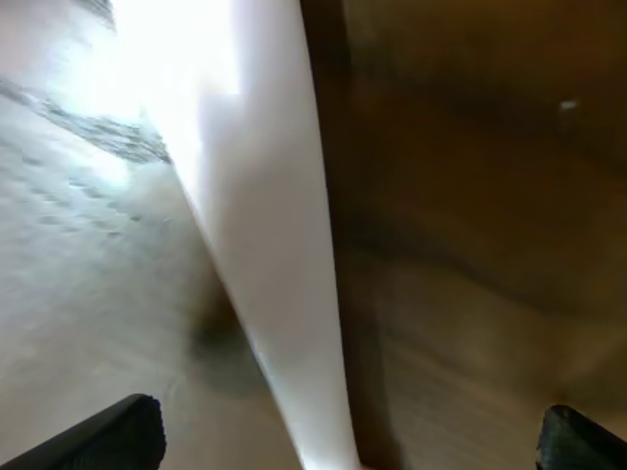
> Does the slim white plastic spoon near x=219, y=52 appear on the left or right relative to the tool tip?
left
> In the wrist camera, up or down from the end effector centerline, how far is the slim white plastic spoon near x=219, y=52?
7.0 centimetres up
